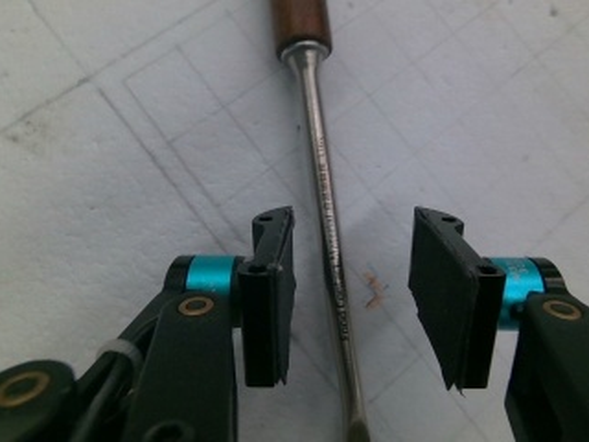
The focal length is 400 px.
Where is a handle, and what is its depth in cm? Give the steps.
Location: (291, 32)
Endpoints: (275, 28), (328, 23)
Size in pixels = √((328 - 275)² + (28 - 23)²) = 53 px
Physical size ≈ 1.6 cm
Depth = focal length · physical size / size in pixels = 400 · 1.6 / 53 = 12.1 cm
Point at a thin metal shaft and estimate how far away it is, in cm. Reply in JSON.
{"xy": [302, 56], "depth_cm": 11.9}
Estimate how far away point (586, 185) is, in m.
0.136
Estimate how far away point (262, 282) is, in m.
0.070
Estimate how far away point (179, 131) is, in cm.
12.2
